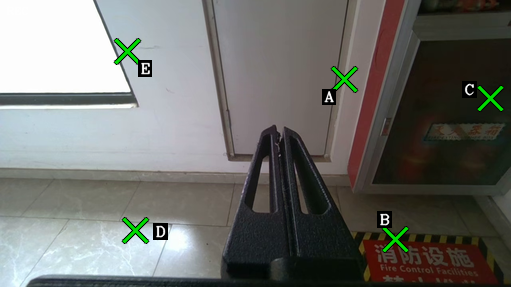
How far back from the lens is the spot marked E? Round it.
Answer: 111 cm
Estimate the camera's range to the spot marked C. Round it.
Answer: 92 cm
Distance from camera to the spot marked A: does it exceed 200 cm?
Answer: nope
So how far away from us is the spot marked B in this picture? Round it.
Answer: 125 cm
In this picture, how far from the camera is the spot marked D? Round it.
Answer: 138 cm
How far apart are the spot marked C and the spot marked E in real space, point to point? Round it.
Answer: 142 cm
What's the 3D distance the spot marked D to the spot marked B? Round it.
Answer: 132 cm
